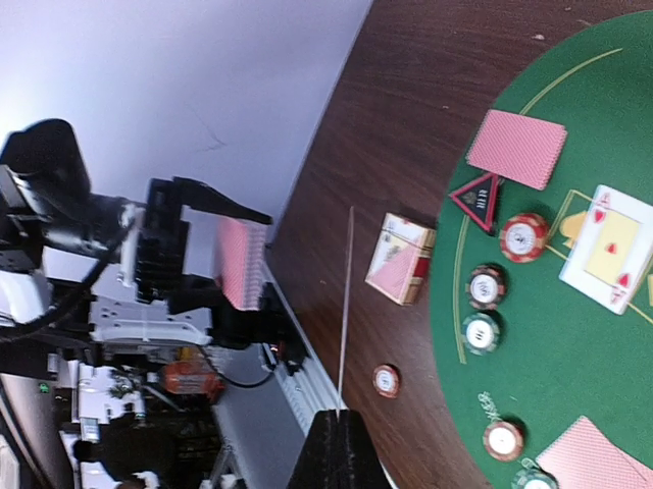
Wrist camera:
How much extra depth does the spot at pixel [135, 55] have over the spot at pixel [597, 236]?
23.1 cm.
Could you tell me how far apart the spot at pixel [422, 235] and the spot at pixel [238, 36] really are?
I get 46.1 cm.
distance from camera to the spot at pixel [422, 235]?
Somewhere near 36.4 cm.
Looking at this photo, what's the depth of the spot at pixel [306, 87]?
Maybe 61.1 cm.
